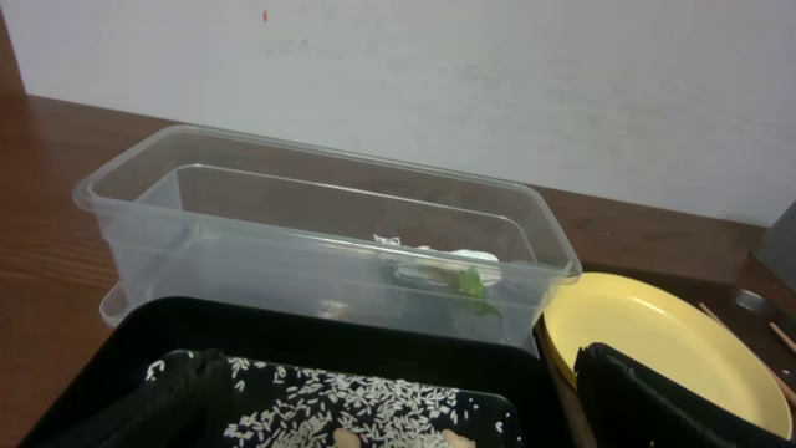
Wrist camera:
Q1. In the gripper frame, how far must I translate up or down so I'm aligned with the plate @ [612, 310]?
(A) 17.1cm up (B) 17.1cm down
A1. (B)

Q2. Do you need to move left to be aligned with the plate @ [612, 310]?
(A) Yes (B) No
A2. (B)

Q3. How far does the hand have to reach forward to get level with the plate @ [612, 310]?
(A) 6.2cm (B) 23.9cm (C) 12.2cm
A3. (B)

